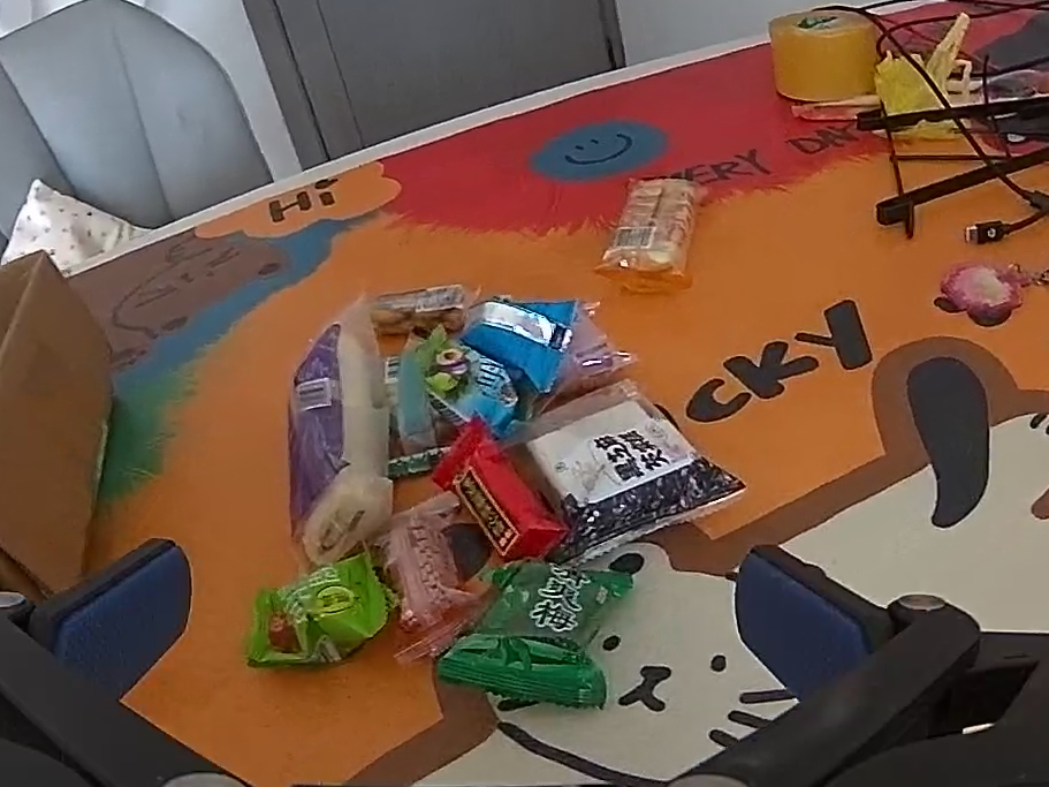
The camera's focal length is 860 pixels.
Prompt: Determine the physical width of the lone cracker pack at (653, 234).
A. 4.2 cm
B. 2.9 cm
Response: A

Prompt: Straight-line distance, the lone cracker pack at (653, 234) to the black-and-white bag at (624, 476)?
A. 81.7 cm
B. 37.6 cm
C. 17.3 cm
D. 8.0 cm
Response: C

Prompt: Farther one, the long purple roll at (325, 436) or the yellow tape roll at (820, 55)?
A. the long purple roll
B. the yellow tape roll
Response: B

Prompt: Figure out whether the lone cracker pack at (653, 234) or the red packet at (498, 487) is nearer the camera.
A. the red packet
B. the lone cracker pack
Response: A

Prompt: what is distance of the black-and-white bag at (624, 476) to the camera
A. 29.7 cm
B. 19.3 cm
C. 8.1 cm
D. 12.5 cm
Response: A

